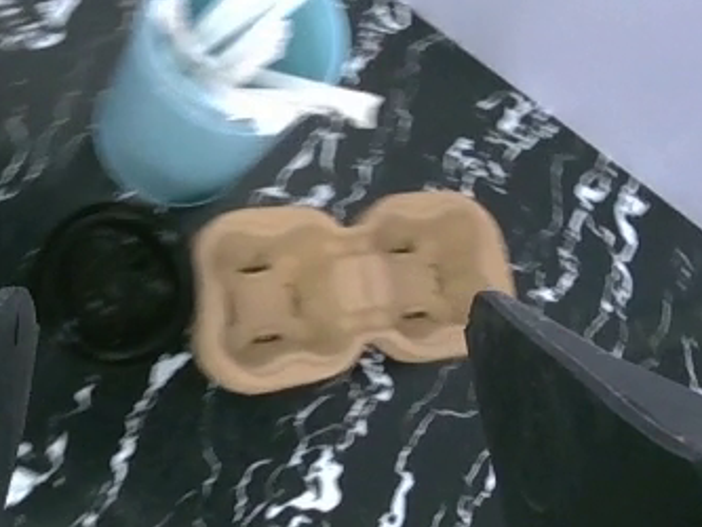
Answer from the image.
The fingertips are 37.2cm off the table.
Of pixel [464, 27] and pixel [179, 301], pixel [464, 27] is lower.
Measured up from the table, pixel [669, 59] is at 11.7cm.
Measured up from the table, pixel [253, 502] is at 0.0cm.
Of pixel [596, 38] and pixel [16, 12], pixel [596, 38] is higher.
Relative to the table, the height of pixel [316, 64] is 13.1cm.
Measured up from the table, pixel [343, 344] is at 6.2cm.
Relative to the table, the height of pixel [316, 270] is 4.6cm.
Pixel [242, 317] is 2.4cm above the table.
